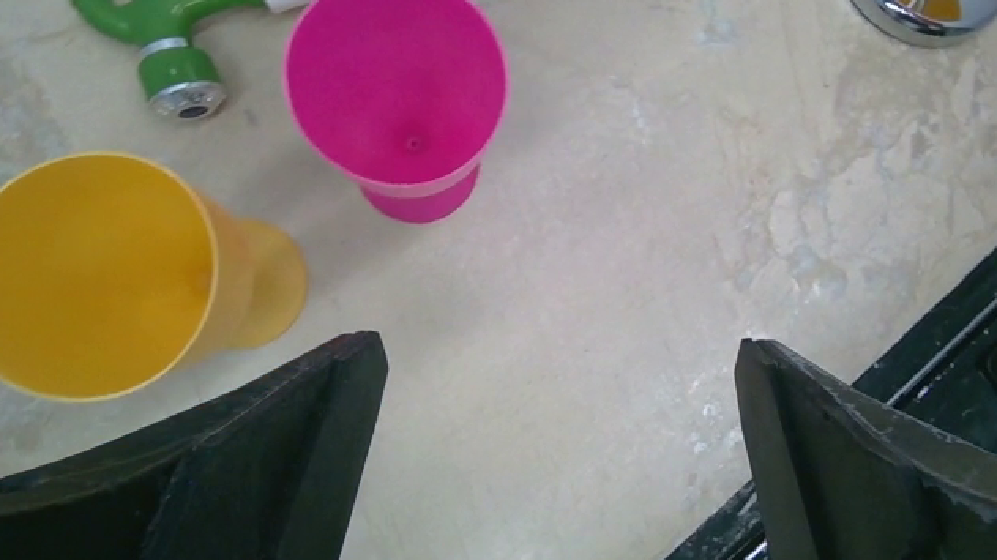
What's the distance between the gripper's fingertips and the green pipe fitting at (x=153, y=21)?
1: 349 millimeters 2: 213 millimeters 3: 572 millimeters
Answer:
1
What is the lateral distance, with direction, from the gripper tips to the yellow cup at (x=117, y=281)?
1: 193 millimeters right 2: 193 millimeters left
Answer:
2
How much reach is still needed along the approach axis to get level with the yellow cup at (x=117, y=281)?
1: 141 millimeters 2: 95 millimeters
Answer:
2
